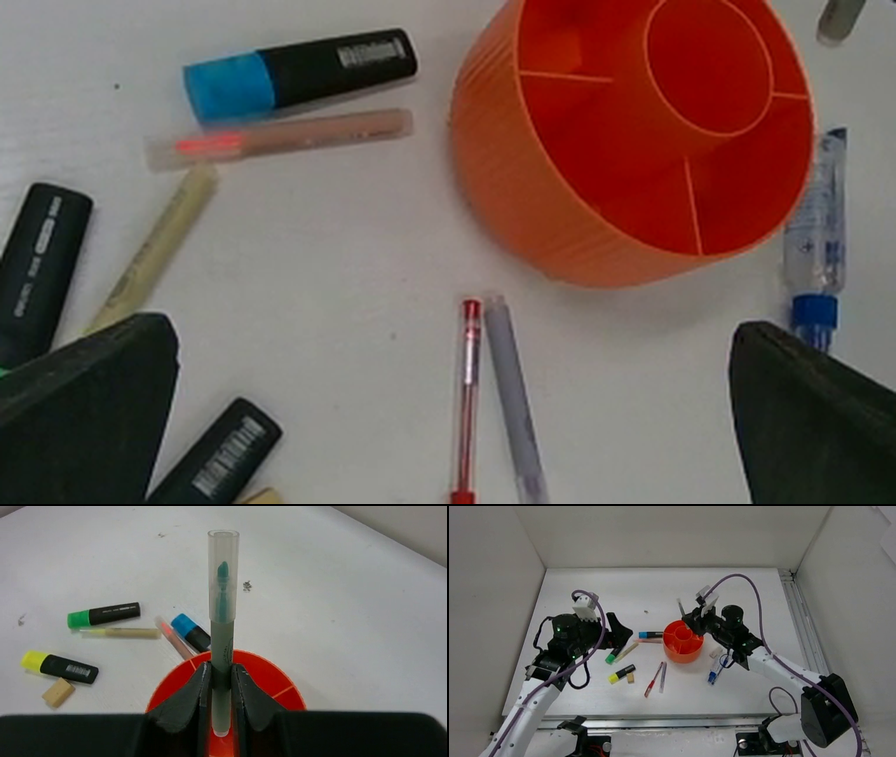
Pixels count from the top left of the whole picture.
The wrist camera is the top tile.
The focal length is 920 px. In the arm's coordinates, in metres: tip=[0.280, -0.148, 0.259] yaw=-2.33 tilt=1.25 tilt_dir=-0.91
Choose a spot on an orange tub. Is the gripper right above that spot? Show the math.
Orange tub: pixel (514, 181)
Where the gripper would land: (214, 451)
Gap right in the image ≈ 0.098 m
Gap up in the image ≈ 0.105 m
Image right, in the arm's axes = (cos(yaw), sin(yaw)) = (cos(-2.33), sin(-2.33)) = (-0.688, -0.725)
Image up, in the arm's axes = (-sin(yaw), cos(yaw)) = (0.725, -0.688)
Move = gap right × image right + gap up × image up = 0.098 × (-0.688, -0.725) + 0.105 × (0.725, -0.688) = (0.009, -0.143) m
Target = tip + move = (0.280, -0.148) + (0.009, -0.143) = (0.289, -0.291) m
Distance to move = √(0.009² + (-0.143)²) = 0.143 m
Lined up (within 0.02 m)? 0.143 ≥ 0.02, so no
